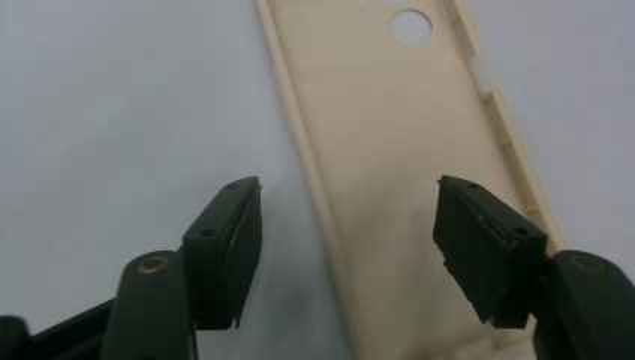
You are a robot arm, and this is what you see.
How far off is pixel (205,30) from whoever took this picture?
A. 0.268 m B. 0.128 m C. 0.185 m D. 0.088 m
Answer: B.
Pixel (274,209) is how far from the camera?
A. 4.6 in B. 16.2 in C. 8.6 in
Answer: A.
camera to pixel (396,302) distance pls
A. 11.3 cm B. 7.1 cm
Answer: A.
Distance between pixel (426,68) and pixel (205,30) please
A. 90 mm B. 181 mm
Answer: A.
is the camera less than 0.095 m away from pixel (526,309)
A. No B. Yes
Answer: B.
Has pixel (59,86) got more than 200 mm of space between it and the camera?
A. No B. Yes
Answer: A.
